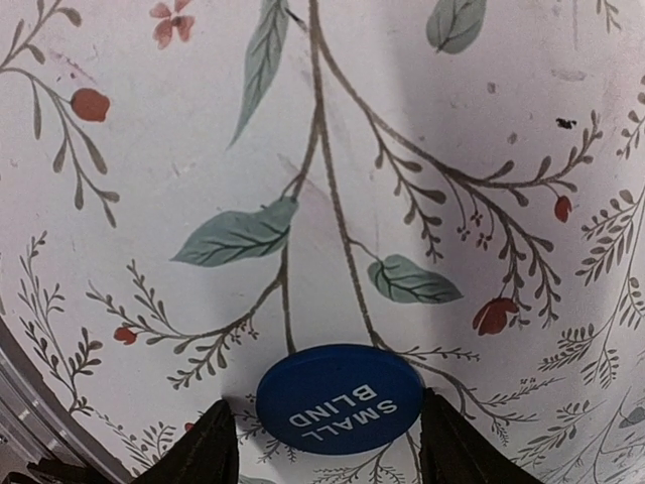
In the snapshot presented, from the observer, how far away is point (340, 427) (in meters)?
0.094

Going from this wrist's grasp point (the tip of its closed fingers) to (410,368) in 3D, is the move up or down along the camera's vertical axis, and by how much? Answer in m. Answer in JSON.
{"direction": "up", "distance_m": 0.018}

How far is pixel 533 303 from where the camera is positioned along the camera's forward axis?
0.079m

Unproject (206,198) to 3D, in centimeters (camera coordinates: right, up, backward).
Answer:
(-2.4, 0.8, -6.7)

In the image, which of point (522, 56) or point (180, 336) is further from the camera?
point (180, 336)

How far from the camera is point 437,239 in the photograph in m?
0.071

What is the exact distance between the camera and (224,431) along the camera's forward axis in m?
0.083

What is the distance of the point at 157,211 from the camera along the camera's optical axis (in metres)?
0.068

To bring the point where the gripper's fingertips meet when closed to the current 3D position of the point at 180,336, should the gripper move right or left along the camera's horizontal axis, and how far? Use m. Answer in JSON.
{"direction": "left", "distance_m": 0.039}

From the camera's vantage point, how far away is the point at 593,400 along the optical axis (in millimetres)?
101

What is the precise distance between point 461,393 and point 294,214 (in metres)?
0.074

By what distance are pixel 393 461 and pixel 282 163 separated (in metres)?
0.111

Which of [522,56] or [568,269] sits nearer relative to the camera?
[522,56]

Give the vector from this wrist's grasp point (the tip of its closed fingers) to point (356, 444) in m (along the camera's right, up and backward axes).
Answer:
(0.009, -0.015, -0.005)

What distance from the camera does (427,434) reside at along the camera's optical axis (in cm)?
8.6

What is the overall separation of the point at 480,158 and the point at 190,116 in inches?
2.28

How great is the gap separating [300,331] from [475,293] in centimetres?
4.3

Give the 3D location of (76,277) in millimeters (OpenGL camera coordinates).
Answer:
(-66, -10, -75)

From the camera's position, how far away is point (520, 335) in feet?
0.272

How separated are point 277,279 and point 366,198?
0.026 metres

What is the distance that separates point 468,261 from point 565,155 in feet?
0.112

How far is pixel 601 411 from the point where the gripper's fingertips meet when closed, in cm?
12.7

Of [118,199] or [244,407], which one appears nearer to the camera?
[118,199]

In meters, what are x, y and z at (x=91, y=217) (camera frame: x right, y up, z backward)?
(-0.055, 0.005, -0.068)

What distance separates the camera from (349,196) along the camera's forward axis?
0.220ft
